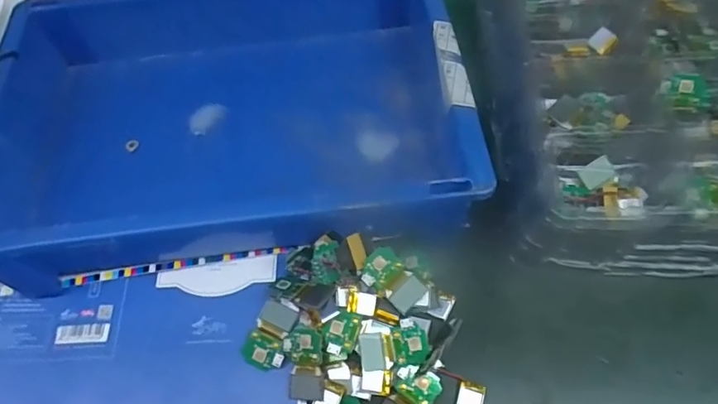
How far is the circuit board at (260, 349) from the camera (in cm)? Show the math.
Endpoints: (245, 341), (283, 361)
True size ≈ 2.6 cm
Size in pixels = √((283 - 245)² + (361 - 341)²) = 43 px
Focal length ≈ 520 px
Depth = focal length · true size / size in pixels = 520 · 2.6 / 43 = 31.4 cm
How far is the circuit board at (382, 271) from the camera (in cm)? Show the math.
Endpoints: (395, 253), (366, 285)
True size ≈ 2.6 cm
Size in pixels = √((395 - 366)² + (285 - 253)²) = 43 px
Depth = focal length · true size / size in pixels = 520 · 2.6 / 43 = 31.4 cm
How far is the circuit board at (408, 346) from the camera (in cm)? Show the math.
Endpoints: (413, 321), (413, 365)
True size ≈ 2.5 cm
Size in pixels = 365 - 321 = 44 px
Depth = focal length · true size / size in pixels = 520 · 2.5 / 44 = 29.5 cm
